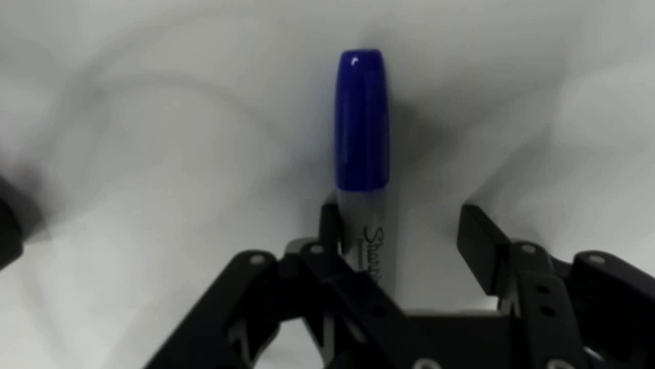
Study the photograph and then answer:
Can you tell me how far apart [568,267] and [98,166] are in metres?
0.174

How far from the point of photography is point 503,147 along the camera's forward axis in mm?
145

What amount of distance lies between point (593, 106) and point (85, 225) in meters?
0.206

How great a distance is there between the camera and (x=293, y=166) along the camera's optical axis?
0.487 feet

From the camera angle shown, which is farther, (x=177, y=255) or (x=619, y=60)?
(x=177, y=255)

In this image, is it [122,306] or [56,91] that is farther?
[122,306]

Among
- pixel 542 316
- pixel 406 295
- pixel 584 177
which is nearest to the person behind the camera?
pixel 542 316

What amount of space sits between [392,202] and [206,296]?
0.083 m

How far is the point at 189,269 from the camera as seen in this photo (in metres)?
0.167

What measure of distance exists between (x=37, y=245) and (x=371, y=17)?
6.51 inches

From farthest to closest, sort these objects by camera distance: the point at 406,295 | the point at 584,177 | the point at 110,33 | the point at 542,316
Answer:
the point at 406,295
the point at 584,177
the point at 110,33
the point at 542,316

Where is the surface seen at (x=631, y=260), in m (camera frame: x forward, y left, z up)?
(0.164, -0.131, -0.033)

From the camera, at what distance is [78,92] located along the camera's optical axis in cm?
13.7

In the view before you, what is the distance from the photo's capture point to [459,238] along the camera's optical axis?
0.537 ft

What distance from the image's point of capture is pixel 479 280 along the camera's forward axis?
144 mm

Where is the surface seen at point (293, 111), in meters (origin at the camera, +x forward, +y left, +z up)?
(0.140, 0.014, 0.028)

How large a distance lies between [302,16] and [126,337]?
167mm

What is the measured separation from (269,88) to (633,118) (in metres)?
0.135

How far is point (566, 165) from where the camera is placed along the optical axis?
0.486ft

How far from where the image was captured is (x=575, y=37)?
0.129m

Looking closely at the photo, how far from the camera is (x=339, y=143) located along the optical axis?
132mm

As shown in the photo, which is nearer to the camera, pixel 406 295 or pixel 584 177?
pixel 584 177

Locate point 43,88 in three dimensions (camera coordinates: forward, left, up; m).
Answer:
(0.136, 0.104, 0.035)
